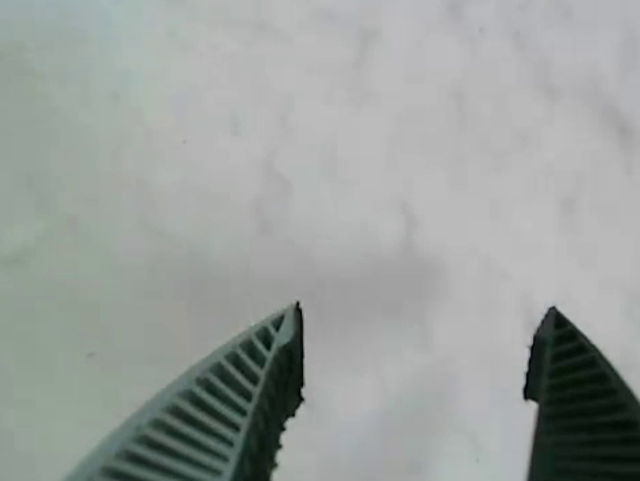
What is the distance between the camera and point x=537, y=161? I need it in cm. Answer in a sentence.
The distance from the camera to point x=537, y=161 is 14.8cm.
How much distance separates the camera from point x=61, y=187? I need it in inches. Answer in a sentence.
The distance between the lens and point x=61, y=187 is 6.7in.
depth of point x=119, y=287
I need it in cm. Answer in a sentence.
The camera sees point x=119, y=287 at a depth of 16.6cm.
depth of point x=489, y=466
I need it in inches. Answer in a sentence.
In camera coordinates, point x=489, y=466 has a depth of 5.9in.
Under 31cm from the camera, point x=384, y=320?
yes
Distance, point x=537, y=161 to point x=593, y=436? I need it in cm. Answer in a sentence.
The Euclidean distance from point x=537, y=161 to point x=593, y=436 measures 7.8cm.
